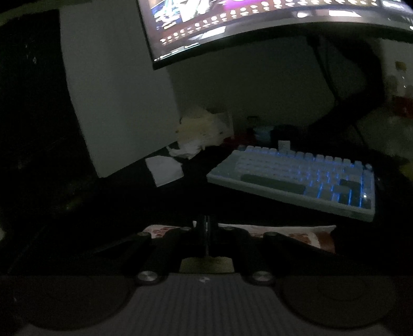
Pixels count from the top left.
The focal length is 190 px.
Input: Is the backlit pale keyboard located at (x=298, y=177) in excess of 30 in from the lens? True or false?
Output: false
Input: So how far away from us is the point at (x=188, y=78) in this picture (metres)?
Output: About 0.70 m.
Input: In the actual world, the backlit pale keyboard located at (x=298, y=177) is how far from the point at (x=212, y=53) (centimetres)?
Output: About 50 cm, straight-line.
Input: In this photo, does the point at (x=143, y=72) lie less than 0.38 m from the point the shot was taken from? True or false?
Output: false
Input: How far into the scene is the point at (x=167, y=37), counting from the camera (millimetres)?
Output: It's 328 mm away.
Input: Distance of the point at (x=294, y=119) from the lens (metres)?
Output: Estimated at 0.50 m.
